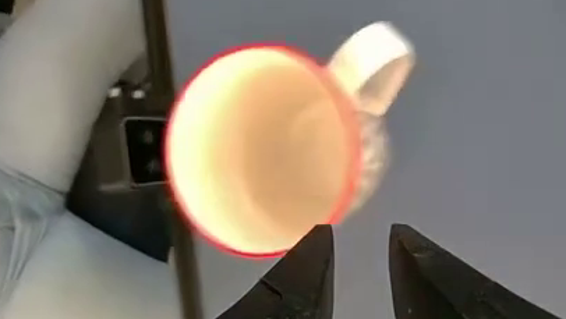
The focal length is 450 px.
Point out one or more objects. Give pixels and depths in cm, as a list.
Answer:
- grey-patterned mug (264, 151): 21.8 cm

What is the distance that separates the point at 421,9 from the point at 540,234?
0.150 meters

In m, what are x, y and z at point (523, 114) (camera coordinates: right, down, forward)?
(0.137, -0.026, 0.244)

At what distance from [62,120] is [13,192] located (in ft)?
0.344

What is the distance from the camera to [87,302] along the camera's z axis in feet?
1.735

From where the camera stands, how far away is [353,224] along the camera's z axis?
0.292 m

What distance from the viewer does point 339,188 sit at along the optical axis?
202 millimetres

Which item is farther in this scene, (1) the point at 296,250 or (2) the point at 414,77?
(2) the point at 414,77

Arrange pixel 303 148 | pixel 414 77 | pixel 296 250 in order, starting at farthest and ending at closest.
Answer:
1. pixel 414 77
2. pixel 303 148
3. pixel 296 250

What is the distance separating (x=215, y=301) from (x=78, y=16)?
404mm

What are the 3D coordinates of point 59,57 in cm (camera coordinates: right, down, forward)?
(-26.1, -11.9, 56.5)

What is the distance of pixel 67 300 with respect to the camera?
1.759ft

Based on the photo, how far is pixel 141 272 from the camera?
1.749 ft

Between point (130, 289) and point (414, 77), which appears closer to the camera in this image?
point (414, 77)

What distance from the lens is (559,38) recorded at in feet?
0.771

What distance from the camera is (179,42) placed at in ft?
1.170

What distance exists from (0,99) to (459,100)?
0.543m

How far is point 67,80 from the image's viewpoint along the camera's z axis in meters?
0.565
